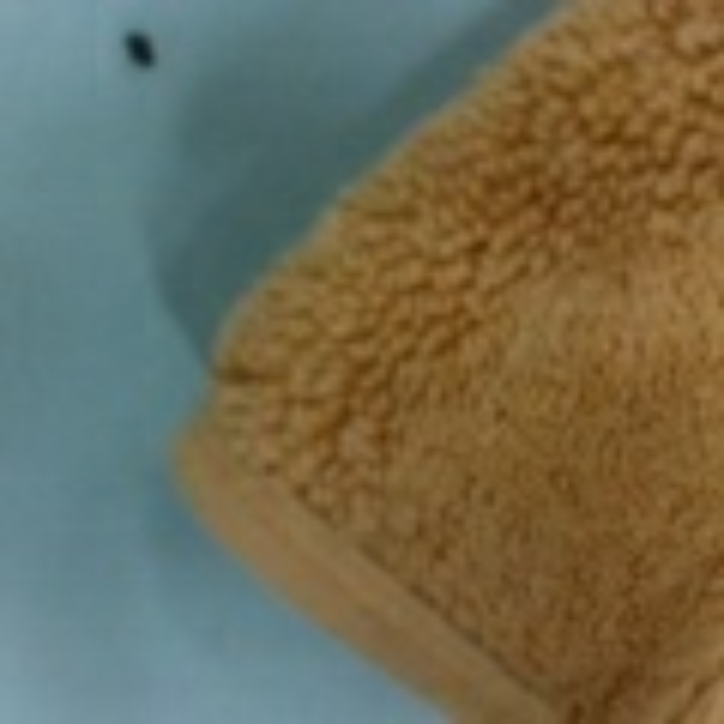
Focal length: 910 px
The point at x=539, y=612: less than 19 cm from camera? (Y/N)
Y.
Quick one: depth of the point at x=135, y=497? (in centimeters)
11.0 cm.
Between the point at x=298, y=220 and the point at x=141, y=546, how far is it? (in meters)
0.046 m.
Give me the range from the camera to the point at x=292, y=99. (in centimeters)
9.1 cm.
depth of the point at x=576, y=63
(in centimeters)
7.6 cm.
